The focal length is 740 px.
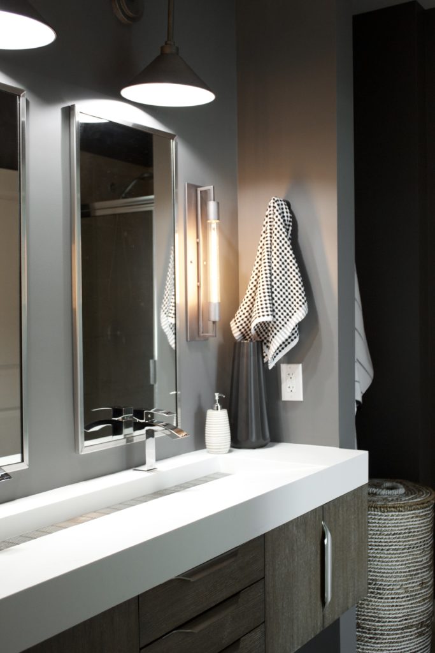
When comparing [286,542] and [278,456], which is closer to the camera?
[286,542]

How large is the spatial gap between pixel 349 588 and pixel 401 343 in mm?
1285

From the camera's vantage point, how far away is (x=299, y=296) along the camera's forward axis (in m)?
2.38

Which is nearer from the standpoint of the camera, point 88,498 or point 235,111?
point 88,498

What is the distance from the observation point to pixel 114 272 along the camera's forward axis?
204cm

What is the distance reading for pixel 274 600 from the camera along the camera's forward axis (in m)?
1.86

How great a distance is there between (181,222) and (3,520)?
111cm

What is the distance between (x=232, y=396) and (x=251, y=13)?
1.33 metres

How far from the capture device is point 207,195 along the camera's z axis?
241cm

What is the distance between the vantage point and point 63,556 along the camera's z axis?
1379 mm

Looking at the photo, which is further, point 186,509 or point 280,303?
point 280,303

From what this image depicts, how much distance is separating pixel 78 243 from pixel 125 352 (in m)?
0.35

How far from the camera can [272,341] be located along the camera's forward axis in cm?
241

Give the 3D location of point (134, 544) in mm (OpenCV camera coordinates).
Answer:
(-162, 425, 1437)

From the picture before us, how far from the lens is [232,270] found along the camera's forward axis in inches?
102

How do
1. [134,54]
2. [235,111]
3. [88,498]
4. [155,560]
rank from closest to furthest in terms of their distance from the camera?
[155,560], [88,498], [134,54], [235,111]

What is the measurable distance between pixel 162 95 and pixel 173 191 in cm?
33

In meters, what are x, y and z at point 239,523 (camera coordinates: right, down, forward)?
(0.05, 0.46, 1.72)

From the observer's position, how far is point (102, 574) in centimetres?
135

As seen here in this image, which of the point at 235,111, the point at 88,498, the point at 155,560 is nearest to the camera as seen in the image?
the point at 155,560

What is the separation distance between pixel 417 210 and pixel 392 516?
130 centimetres

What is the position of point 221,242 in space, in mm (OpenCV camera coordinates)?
(13, -291, 2545)

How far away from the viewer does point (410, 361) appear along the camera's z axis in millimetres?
3191
